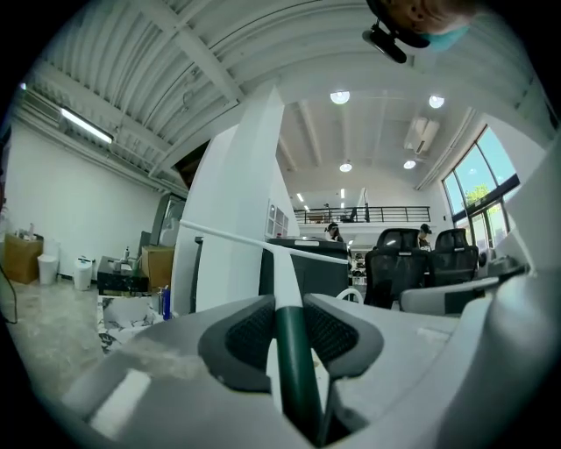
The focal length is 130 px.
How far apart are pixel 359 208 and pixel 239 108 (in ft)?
18.176

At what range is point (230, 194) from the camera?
0.585 metres

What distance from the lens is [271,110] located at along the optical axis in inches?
31.13

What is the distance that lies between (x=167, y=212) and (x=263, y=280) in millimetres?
1954

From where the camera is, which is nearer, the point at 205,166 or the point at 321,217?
the point at 205,166

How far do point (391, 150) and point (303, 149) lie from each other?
11.590 feet

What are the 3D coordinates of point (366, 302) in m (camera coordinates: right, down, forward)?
(0.624, 0.565, 0.819)

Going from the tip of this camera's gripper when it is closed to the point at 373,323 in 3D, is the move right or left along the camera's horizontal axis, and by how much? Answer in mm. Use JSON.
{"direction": "right", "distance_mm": 36}

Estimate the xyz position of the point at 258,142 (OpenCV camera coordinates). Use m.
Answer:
(-0.143, -0.472, 0.656)

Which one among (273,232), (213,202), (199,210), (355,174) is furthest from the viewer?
(355,174)

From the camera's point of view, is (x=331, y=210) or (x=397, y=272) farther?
(x=331, y=210)

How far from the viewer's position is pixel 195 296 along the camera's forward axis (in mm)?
932

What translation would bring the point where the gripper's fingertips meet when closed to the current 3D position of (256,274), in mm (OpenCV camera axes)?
(-146, 189, 528)

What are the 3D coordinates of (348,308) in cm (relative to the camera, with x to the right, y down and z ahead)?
(4.1, 5.2, 7.1)

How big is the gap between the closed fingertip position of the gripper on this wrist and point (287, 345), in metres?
0.048

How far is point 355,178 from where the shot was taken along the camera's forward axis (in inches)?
202.03

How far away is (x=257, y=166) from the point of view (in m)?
0.656

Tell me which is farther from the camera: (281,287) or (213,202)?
(213,202)

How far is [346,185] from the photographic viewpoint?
17.325ft

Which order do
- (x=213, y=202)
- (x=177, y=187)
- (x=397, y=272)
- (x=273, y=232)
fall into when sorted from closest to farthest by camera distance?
1. (x=213, y=202)
2. (x=397, y=272)
3. (x=273, y=232)
4. (x=177, y=187)

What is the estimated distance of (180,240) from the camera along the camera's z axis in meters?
1.089

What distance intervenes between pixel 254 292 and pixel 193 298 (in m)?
0.786

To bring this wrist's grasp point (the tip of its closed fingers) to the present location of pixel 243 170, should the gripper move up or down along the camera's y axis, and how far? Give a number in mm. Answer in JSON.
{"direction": "up", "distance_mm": 328}

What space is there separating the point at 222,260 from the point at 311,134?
5300 mm

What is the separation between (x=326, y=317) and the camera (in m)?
0.071

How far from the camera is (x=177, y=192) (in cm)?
275.2

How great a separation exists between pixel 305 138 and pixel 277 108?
14.550ft
